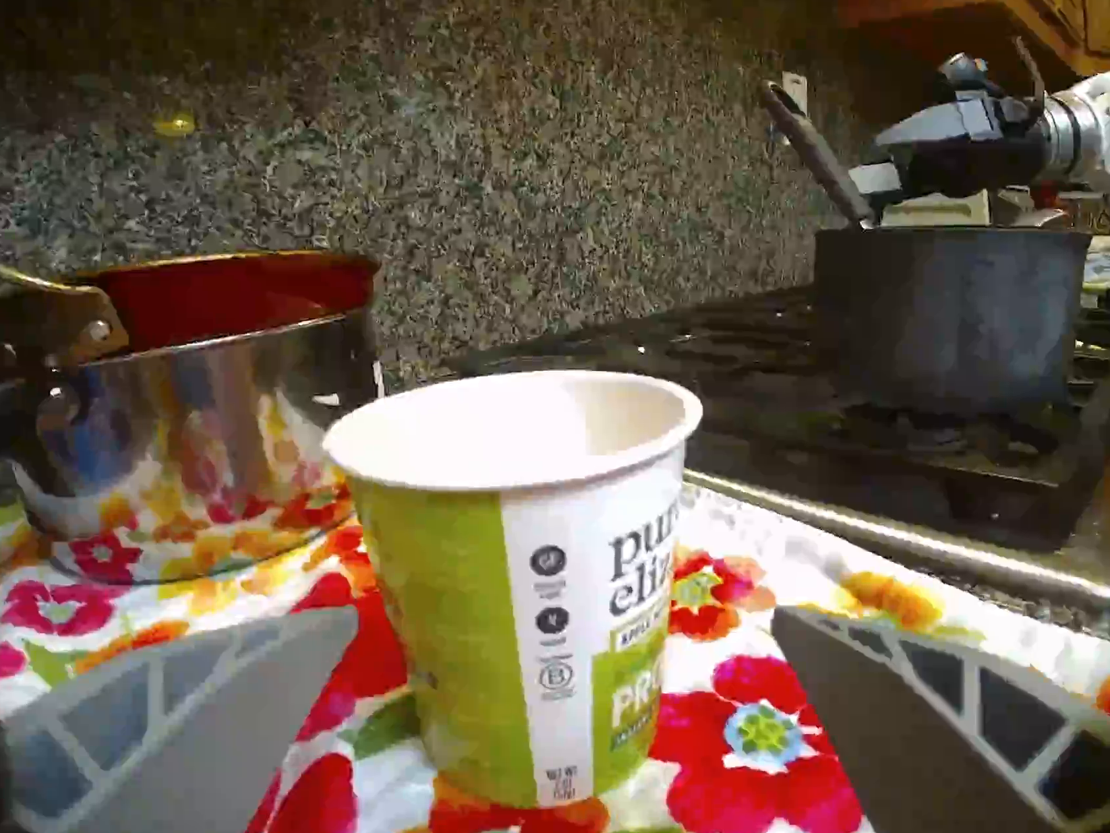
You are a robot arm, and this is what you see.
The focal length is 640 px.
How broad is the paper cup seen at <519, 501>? Looks like 6.7 centimetres.
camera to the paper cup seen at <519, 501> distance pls Its depth is about 11.8 centimetres.
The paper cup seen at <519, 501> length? 11.4 centimetres or so.
